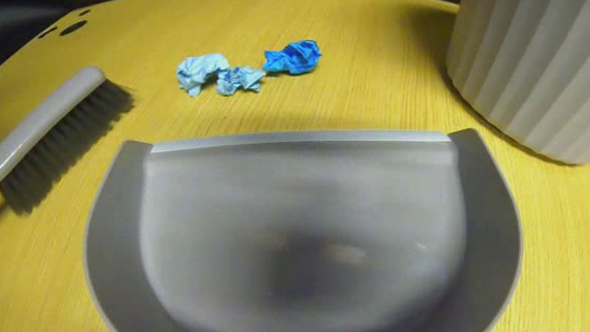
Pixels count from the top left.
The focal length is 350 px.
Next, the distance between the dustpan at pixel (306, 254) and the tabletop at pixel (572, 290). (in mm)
191
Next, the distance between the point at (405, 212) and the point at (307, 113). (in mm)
133
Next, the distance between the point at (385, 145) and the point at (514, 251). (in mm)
94
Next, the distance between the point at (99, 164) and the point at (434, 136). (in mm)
253
